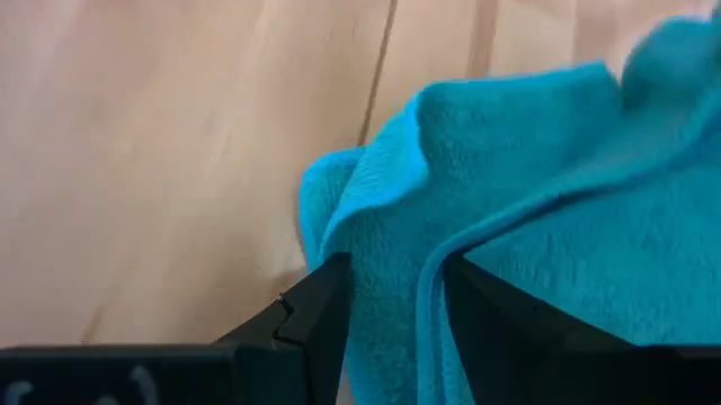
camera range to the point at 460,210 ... 118mm
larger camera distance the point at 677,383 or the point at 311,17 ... the point at 311,17
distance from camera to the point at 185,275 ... 96mm
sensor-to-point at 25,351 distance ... 35mm
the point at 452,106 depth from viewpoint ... 125mm
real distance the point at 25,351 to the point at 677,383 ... 64mm
